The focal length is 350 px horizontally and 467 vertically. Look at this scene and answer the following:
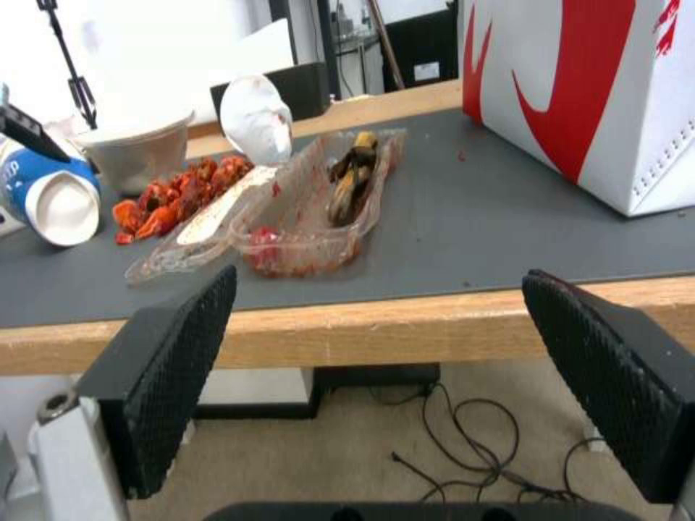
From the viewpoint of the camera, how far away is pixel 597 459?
908 mm

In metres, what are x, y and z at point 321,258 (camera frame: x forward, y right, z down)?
(0.214, -0.016, -0.001)

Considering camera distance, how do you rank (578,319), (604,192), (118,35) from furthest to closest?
(118,35), (604,192), (578,319)

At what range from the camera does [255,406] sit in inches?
48.51

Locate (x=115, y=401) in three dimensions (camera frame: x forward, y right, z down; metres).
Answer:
(0.065, -0.043, 0.020)

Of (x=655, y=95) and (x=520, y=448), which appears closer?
(x=655, y=95)

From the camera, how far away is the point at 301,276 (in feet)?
0.738

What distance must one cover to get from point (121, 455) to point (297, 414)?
1.194 meters

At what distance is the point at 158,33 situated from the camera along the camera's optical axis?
77.0 cm

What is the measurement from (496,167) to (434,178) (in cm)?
5.3

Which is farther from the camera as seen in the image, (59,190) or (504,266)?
(59,190)

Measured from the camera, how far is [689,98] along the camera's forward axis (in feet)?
0.562

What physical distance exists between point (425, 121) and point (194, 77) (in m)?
0.576

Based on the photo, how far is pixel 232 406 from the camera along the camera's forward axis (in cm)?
125.9

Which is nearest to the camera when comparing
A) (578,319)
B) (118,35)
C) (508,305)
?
(578,319)

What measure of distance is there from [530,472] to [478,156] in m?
0.843

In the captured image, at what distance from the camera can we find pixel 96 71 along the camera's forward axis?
0.885m

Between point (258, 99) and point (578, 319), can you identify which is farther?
point (258, 99)

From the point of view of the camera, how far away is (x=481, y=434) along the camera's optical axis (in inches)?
40.28

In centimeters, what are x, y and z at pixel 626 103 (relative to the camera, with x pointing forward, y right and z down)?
(18.5, 14.9, -6.3)

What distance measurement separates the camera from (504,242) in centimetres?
20.7

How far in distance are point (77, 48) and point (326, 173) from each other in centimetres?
88.7

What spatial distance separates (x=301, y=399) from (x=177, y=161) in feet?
2.800
